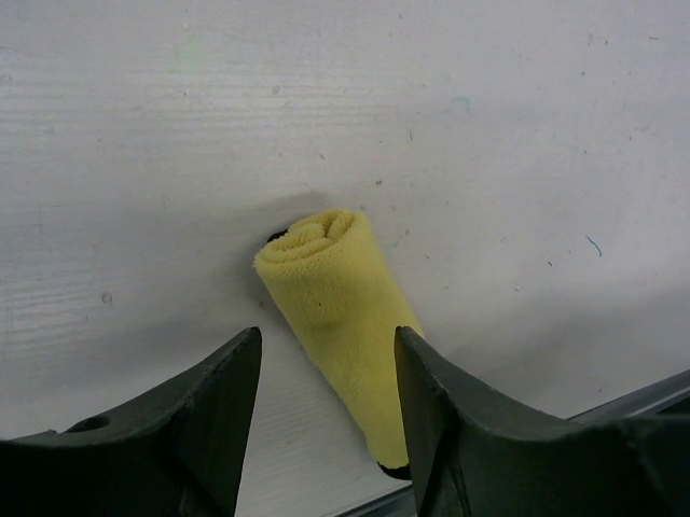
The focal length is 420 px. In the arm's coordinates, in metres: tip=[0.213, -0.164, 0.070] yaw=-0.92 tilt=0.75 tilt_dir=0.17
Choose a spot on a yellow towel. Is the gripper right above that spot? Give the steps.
Yellow towel: at (327, 277)
Spot straight below the gripper: (301, 306)
Error right in the image ≈ 0.010 m
Error up in the image ≈ 0.012 m
Image right, in the arm's axes = (cos(yaw), sin(yaw)) = (cos(-0.92), sin(-0.92)) = (0.606, -0.796)
Image up, in the arm's axes = (-sin(yaw), cos(yaw)) = (0.796, 0.606)
Move = error right × image right + error up × image up = 0.010 × (0.606, -0.796) + 0.012 × (0.796, 0.606) = (0.016, -0.001) m
Target = tip + move = (0.213, -0.164) + (0.016, -0.001) = (0.229, -0.165) m
Distance to move = √(0.016² + (-0.001)²) = 0.016 m
Lined up (within 0.02 m)? 0.016 < 0.02, so yes
